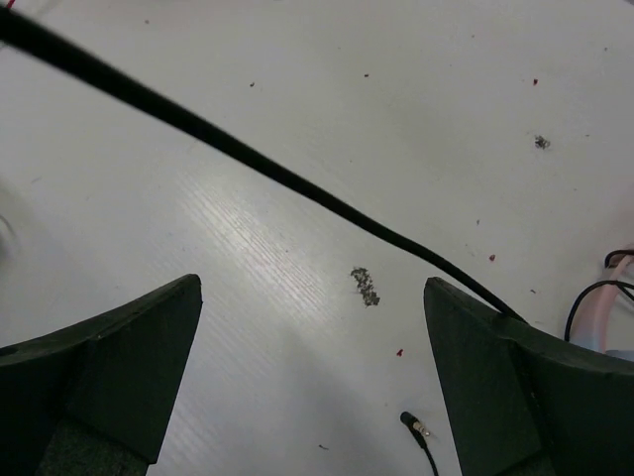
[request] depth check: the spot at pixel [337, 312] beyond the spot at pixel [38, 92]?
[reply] no
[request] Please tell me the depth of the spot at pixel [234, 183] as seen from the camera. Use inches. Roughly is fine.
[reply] 12 inches
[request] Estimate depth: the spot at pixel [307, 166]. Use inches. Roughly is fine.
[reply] 12 inches
